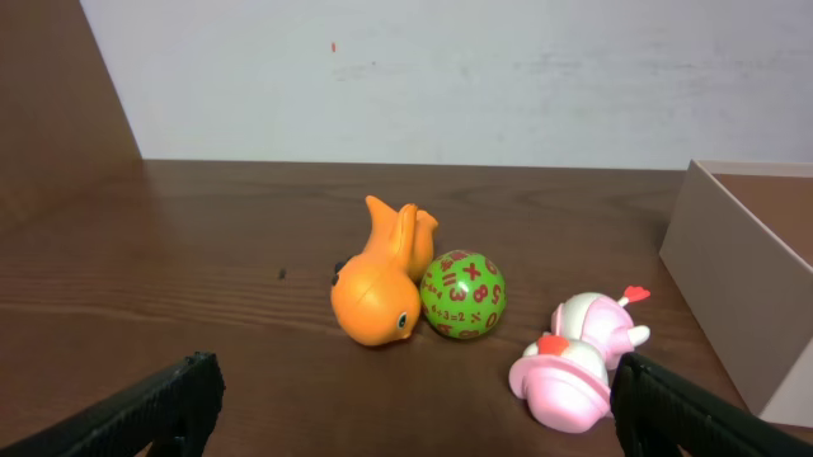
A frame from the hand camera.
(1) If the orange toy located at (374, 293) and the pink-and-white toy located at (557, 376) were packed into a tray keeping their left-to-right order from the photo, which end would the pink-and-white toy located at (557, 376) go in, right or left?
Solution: right
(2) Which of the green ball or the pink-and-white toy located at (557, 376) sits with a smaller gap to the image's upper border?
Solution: the green ball
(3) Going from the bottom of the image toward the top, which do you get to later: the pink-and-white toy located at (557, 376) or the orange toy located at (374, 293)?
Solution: the orange toy
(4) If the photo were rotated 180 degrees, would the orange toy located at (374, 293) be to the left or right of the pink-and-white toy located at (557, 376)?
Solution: right
